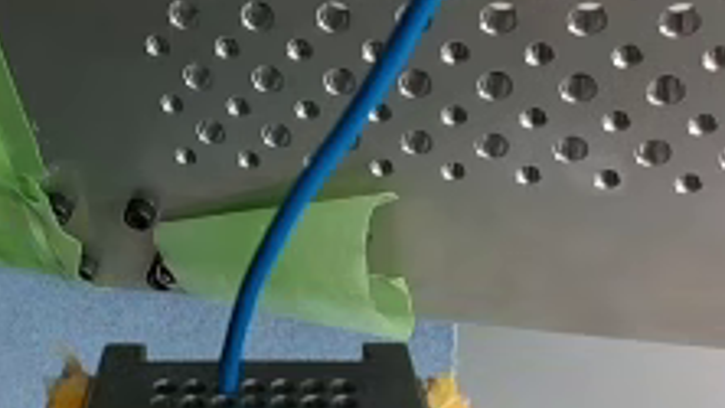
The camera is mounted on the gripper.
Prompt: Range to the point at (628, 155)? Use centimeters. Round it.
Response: Around 27 cm

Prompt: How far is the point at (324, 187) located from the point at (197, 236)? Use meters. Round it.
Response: Around 0.05 m

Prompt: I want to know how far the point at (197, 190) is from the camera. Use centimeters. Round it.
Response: Around 31 cm

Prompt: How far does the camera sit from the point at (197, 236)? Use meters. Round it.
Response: Around 0.32 m

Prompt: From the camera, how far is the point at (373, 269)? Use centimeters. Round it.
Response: Around 32 cm

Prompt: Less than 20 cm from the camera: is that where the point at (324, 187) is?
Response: No

